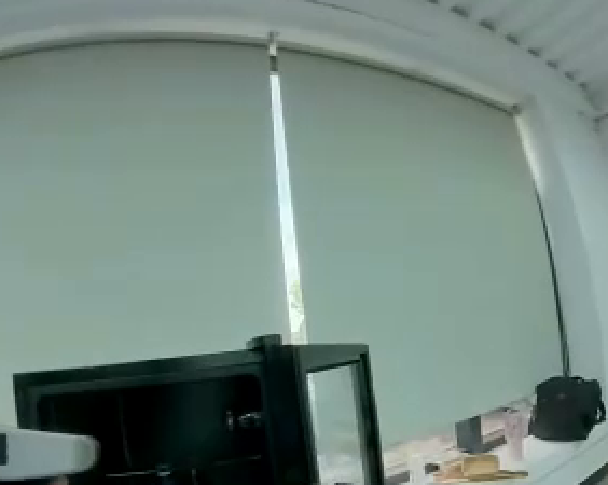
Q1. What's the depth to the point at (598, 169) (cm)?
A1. 201.2 cm

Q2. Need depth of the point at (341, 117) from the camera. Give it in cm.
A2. 159.0 cm

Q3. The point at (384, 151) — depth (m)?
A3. 1.599 m

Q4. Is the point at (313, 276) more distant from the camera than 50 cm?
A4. yes

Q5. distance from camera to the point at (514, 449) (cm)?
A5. 112.8 cm

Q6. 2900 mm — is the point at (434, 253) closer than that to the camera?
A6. yes

